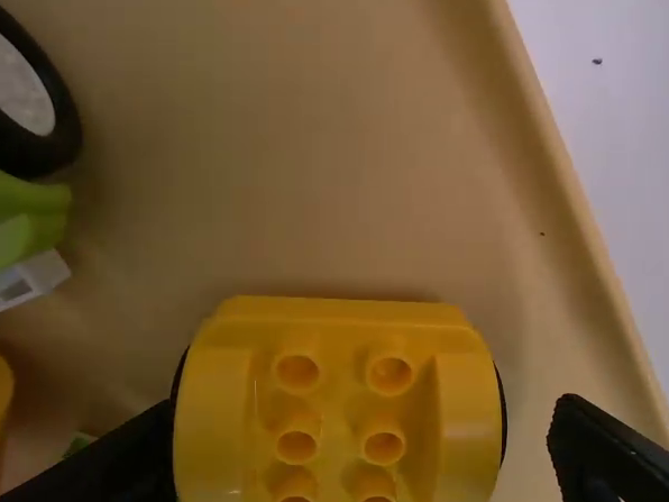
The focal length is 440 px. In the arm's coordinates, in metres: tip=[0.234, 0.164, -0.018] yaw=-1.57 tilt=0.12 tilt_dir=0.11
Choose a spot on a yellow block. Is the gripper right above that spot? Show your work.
Yellow block: pixel (341, 410)
Going straight down, the gripper lands at: (369, 421)
Error right in the picture: about -0.005 m
Error up in the picture: about 0.011 m
Picture right, in the arm's axes = (cos(yaw), sin(yaw)) = (cos(-1.57), sin(-1.57)) = (0.001, -1.000)
Picture up, in the arm's axes = (-sin(yaw), cos(yaw)) = (1.000, 0.001)
Move = error right * picture right + error up * picture up = -0.005 * (0.001, -1.000) + 0.011 * (1.000, 0.001) = (0.011, 0.005) m
New position = tip + move = (0.234, 0.164) + (0.011, 0.005) = (0.245, 0.169) m
Distance to move = sqrt(0.011^2 + 0.005^2) = 0.012 m
Lined up (within 0.02 m)? 0.012 < 0.02, so yes
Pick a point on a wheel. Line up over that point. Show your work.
Wheel: pixel (24, 101)
Going straight down, the gripper lands at: (369, 421)
Error right in the picture: about -0.051 m
Error up in the picture: about 0.066 m
Picture right, in the arm's axes = (cos(yaw), sin(yaw)) = (cos(-1.57), sin(-1.57)) = (0.001, -1.000)
Picture up, in the arm's axes = (-sin(yaw), cos(yaw)) = (1.000, 0.001)
Move = error right * picture right + error up * picture up = -0.051 * (0.001, -1.000) + 0.066 * (1.000, 0.001) = (0.066, 0.051) m
New position = tip + move = (0.234, 0.164) + (0.066, 0.051) = (0.300, 0.215) m
Distance to move = sqrt(0.066^2 + 0.051^2) = 0.083 m
Lined up before moving (within 0.02 m)? 0.083 >= 0.02, so no
